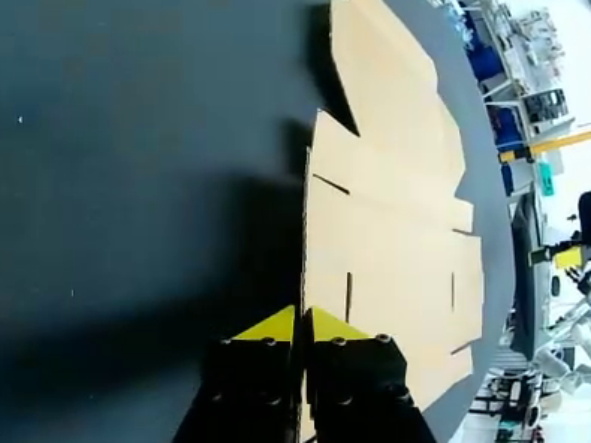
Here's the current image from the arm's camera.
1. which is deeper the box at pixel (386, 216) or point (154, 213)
The box at pixel (386, 216) is more distant.
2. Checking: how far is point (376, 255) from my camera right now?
Around 19.1 centimetres.
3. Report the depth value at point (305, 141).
I'd estimate 17.4 centimetres.
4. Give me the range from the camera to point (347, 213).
Maybe 17.6 centimetres.
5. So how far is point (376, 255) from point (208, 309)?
Estimated: 10.9 centimetres.
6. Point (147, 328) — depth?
Looks like 10.6 centimetres.
